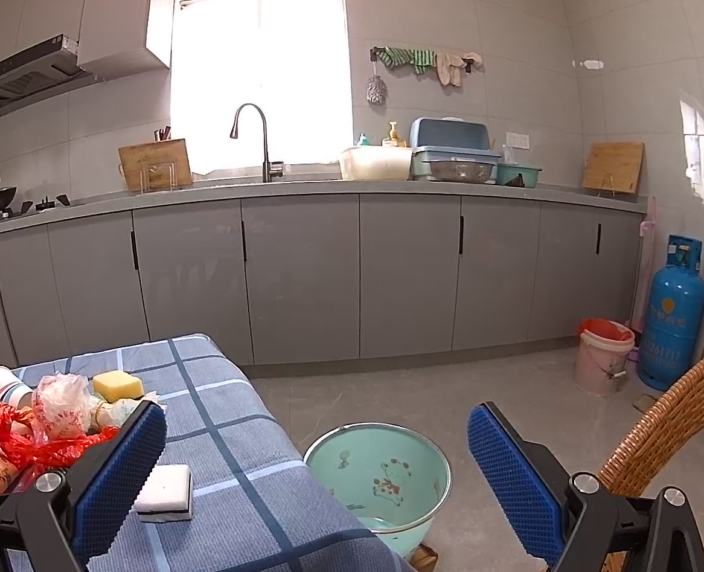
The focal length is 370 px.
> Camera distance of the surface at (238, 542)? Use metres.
0.249
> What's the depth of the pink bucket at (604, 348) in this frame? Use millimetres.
1201
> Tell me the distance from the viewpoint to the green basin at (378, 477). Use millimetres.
604
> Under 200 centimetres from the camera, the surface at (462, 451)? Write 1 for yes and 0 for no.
1
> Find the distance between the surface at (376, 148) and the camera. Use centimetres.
130.9
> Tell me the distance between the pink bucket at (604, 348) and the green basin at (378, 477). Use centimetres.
111.9
